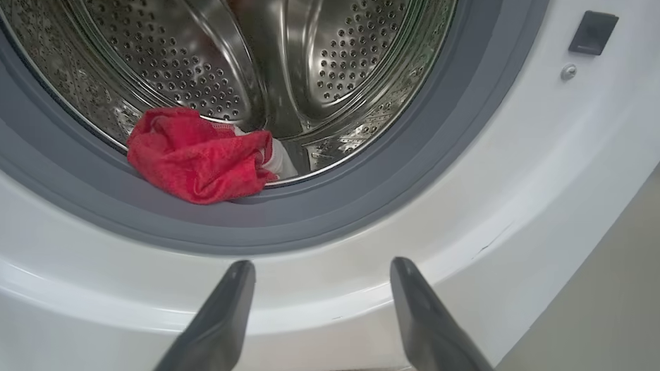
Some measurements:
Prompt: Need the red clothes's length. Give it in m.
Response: 0.122 meters

